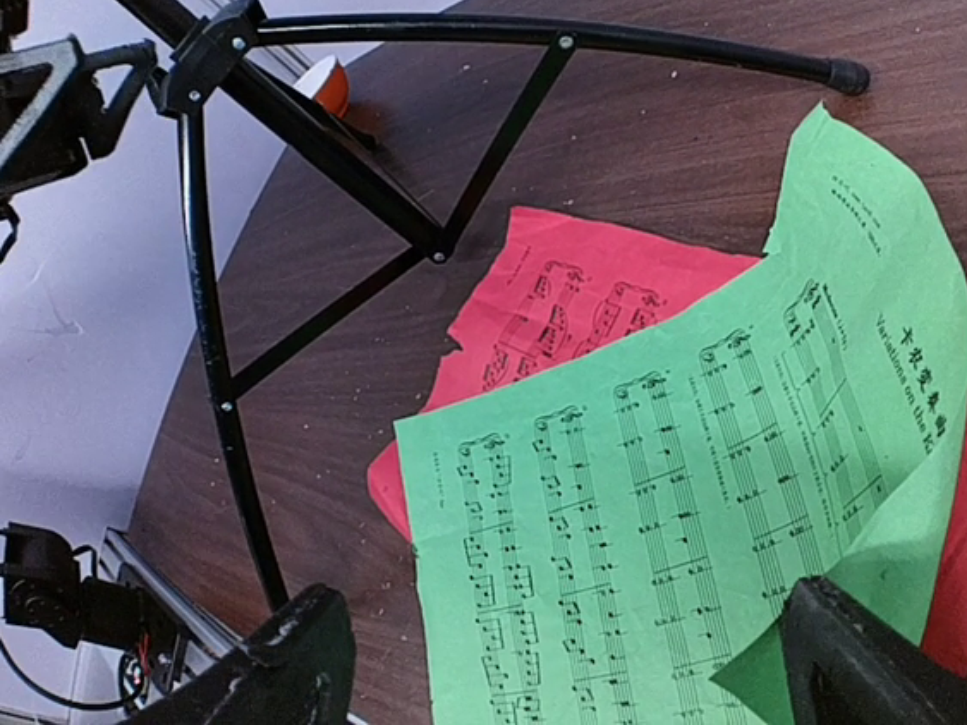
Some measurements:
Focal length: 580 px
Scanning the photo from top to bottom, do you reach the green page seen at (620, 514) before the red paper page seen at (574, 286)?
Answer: no
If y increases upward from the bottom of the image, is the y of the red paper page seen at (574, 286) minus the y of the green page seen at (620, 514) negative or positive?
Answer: positive
